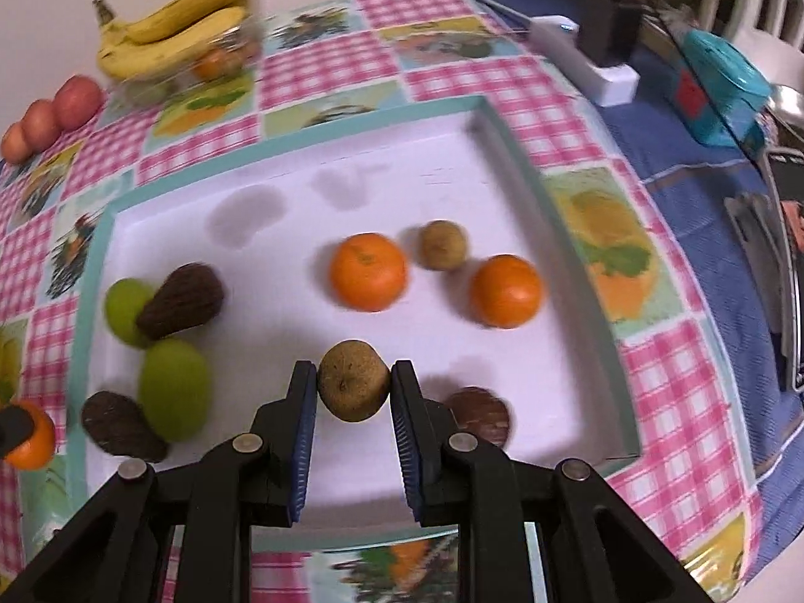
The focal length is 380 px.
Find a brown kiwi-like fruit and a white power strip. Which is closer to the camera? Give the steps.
Brown kiwi-like fruit: at (354, 382), depth ≈ 11.3 cm
White power strip: at (581, 62), depth ≈ 23.7 cm
Depths: 11.3 < 23.7
Closer to the camera: brown kiwi-like fruit
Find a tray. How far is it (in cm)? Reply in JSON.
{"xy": [413, 148], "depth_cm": 24.4}
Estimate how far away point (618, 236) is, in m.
0.188
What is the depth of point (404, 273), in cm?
17.6
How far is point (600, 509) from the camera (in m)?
0.052
